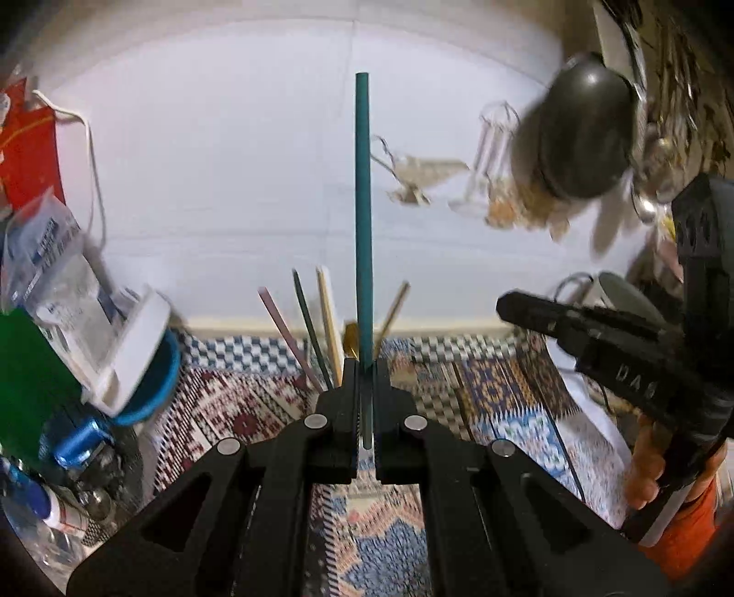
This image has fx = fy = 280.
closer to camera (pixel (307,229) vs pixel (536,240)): pixel (307,229)
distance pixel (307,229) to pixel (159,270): 23 cm
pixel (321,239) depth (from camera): 35 cm
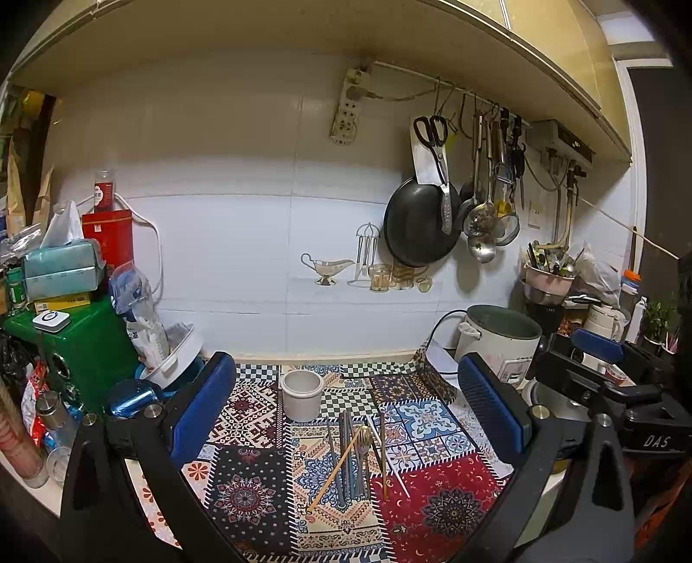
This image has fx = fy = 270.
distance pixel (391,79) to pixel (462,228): 44 cm
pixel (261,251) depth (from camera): 61 cm
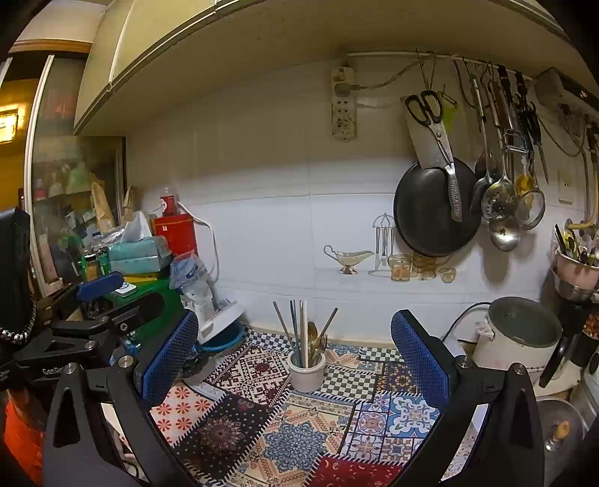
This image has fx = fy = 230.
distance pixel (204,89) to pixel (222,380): 88 cm
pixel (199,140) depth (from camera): 67 cm
